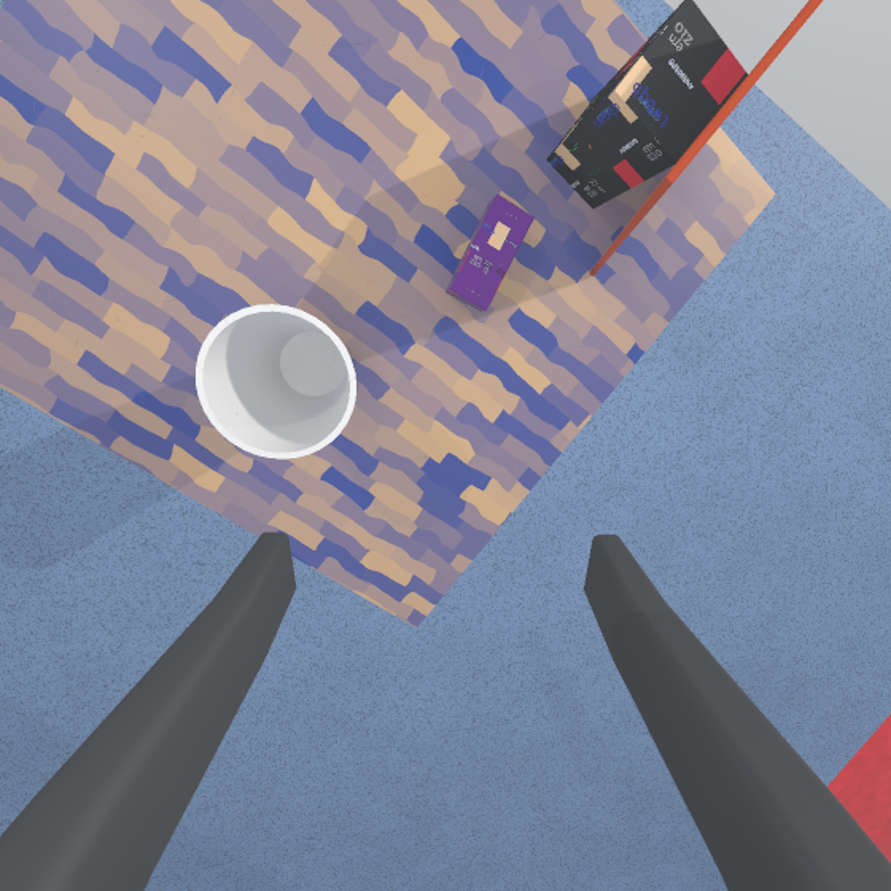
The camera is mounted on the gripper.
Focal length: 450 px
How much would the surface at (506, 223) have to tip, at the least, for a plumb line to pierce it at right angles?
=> 0°
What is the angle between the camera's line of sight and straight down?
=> 17°
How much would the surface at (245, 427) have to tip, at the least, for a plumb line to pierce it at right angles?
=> 84°
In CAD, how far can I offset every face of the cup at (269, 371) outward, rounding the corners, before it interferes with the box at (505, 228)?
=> 0.07 meters
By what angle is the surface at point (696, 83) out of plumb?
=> 90°
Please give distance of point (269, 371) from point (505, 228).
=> 0.17 meters
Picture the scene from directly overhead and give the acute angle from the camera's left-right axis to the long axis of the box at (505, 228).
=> 62°
